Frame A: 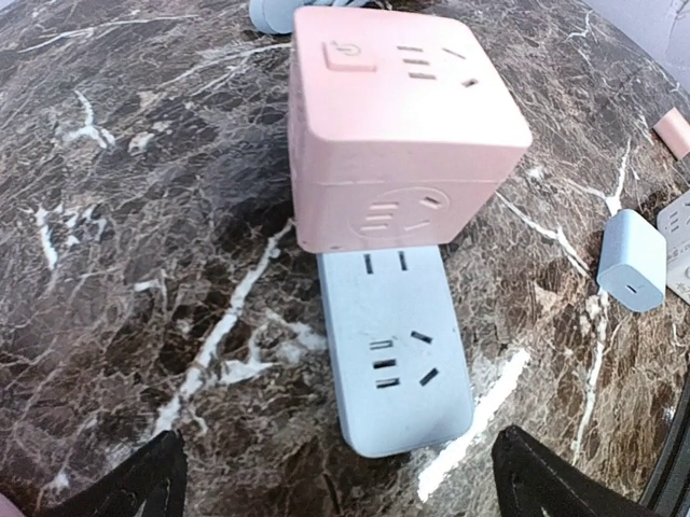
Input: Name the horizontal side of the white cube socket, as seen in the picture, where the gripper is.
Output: left
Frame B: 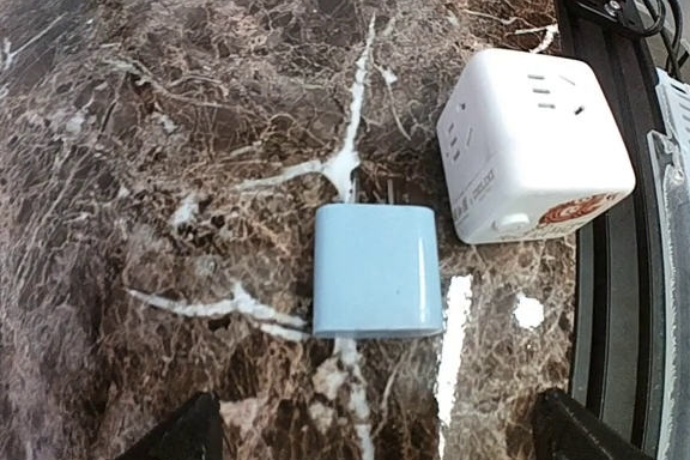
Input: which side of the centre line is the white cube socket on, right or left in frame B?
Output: right
